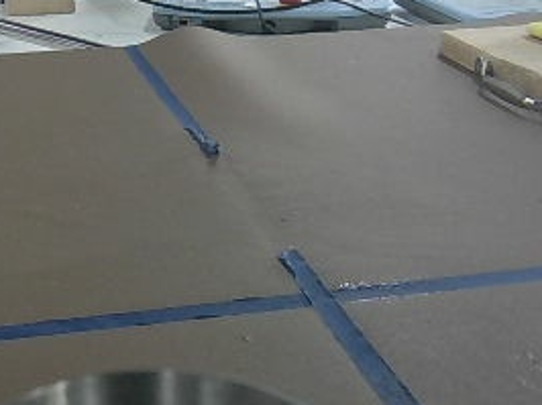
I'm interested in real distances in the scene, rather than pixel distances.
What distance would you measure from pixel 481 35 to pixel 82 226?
0.377 metres

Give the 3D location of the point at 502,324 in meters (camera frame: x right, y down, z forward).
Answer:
(0.083, 0.045, 0.365)

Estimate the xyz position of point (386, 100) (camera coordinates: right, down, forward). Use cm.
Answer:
(7.0, -6.3, 60.8)

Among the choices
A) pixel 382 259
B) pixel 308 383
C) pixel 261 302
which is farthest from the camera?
pixel 382 259

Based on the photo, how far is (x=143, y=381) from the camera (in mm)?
196

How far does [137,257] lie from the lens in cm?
39.8

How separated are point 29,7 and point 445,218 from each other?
95.6 centimetres

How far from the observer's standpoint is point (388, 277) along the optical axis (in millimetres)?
394

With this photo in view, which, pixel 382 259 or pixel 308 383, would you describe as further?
pixel 382 259

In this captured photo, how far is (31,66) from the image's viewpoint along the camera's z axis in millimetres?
661

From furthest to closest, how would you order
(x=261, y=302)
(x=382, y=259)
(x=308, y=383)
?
(x=382, y=259)
(x=261, y=302)
(x=308, y=383)

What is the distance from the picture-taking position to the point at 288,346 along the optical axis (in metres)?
0.341

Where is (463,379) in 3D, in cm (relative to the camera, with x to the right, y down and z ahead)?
(6.3, 5.9, 33.0)

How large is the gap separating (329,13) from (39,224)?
0.825 m

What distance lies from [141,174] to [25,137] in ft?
0.292

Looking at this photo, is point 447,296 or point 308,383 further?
point 447,296

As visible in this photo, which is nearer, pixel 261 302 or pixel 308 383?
pixel 308 383

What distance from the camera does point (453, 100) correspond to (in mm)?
611

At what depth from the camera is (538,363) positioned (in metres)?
0.342

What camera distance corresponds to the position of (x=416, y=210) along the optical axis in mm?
455

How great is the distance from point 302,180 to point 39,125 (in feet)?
0.551

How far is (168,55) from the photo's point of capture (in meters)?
0.696

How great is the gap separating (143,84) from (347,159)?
17.7 centimetres
